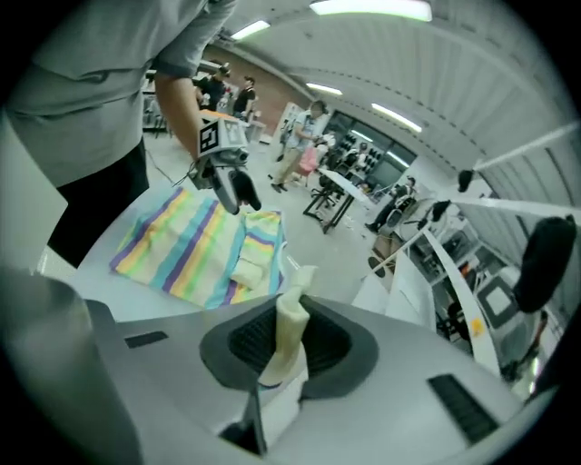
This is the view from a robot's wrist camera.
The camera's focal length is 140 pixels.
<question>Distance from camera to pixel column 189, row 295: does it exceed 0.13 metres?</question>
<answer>yes</answer>
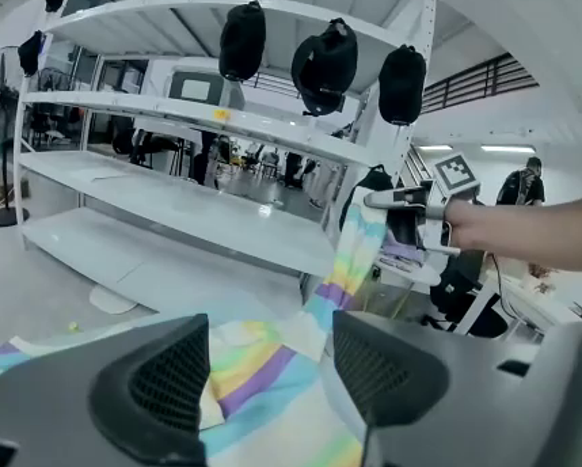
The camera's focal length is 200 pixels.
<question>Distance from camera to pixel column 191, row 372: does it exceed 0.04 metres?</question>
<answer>yes</answer>
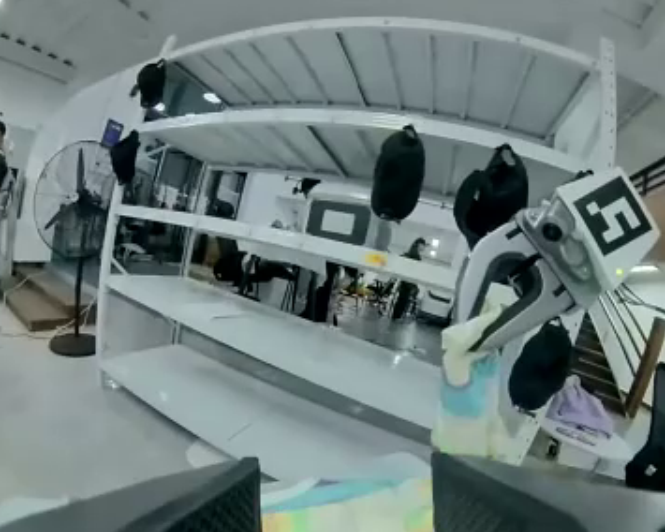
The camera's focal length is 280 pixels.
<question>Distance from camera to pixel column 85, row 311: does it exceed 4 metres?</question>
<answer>no</answer>
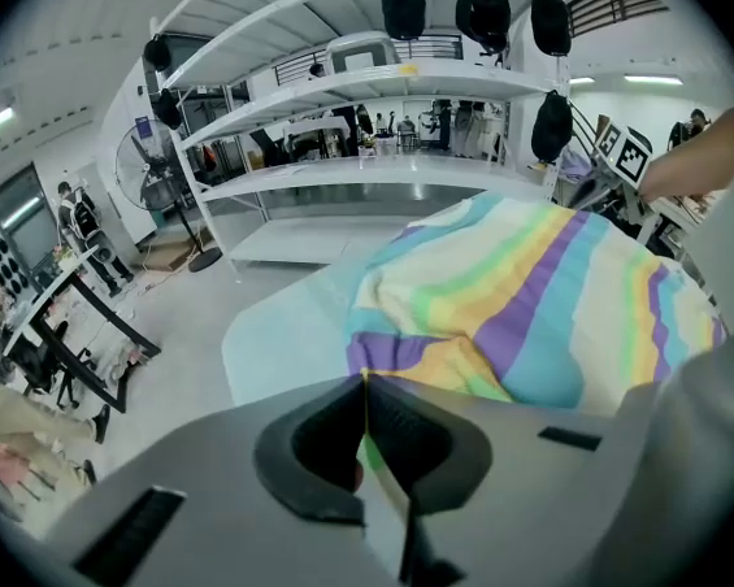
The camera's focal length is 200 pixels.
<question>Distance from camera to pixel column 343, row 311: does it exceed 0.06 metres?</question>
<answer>yes</answer>
